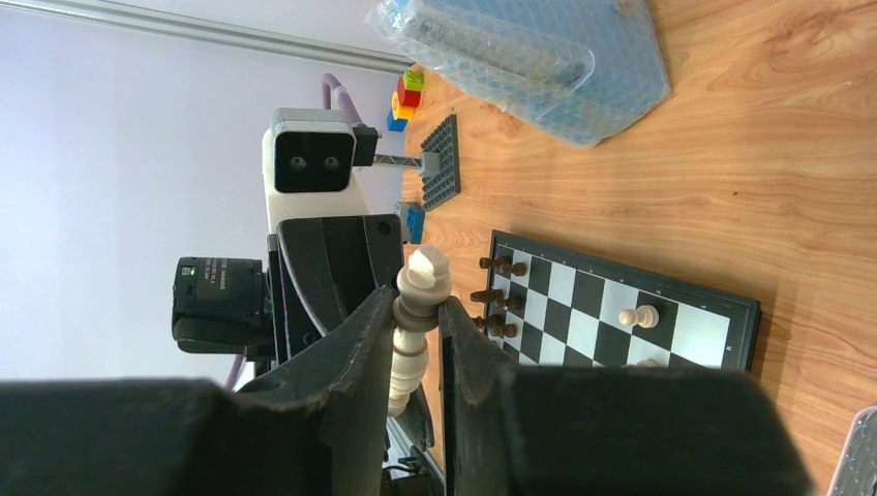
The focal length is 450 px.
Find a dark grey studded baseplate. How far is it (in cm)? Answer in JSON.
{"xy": [440, 185], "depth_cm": 72.9}
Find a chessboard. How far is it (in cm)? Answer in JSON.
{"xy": [574, 289], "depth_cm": 40.3}
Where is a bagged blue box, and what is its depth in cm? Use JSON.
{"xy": [558, 59], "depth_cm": 31.7}
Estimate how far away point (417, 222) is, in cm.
82.0
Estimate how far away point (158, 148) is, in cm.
80.5
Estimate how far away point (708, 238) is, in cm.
30.7
